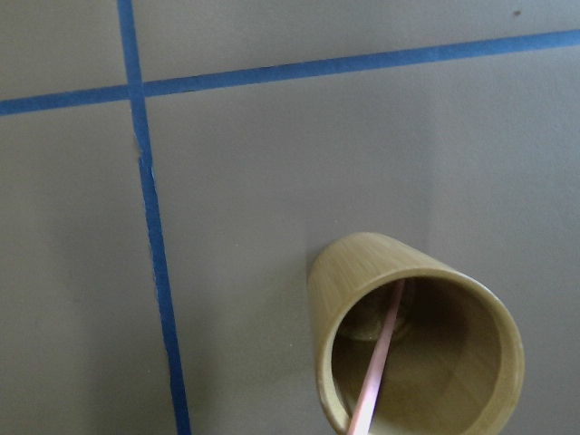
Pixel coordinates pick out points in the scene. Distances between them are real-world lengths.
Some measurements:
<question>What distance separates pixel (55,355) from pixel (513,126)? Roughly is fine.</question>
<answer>About 35 cm.</answer>
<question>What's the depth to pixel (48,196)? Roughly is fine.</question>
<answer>About 29 cm.</answer>
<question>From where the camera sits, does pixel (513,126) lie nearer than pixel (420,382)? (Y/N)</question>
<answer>N.</answer>
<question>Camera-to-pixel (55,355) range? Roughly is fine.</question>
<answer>About 29 cm.</answer>
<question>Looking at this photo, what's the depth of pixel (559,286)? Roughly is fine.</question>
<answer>About 29 cm.</answer>
